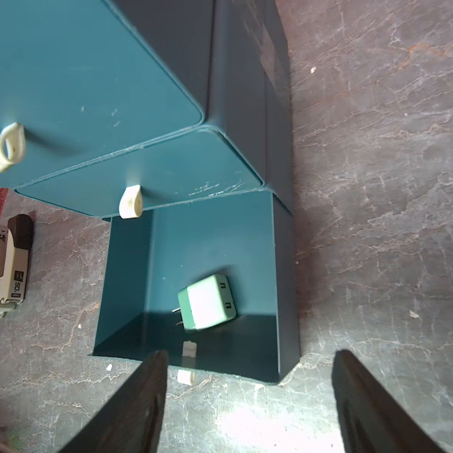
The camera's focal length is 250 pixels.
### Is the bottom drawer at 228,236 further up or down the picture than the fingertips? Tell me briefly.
In the picture, the bottom drawer at 228,236 appears further up.

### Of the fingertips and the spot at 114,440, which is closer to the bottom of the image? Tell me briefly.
The spot at 114,440 is nearer the bottom of the image than the fingertips.

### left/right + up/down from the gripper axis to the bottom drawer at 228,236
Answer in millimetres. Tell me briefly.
Shift 20 millimetres left and 47 millimetres down.

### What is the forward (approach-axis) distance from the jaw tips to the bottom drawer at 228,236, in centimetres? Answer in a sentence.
The approach-axis offset between the TCP and the bottom drawer at 228,236 is 17.5 centimetres.

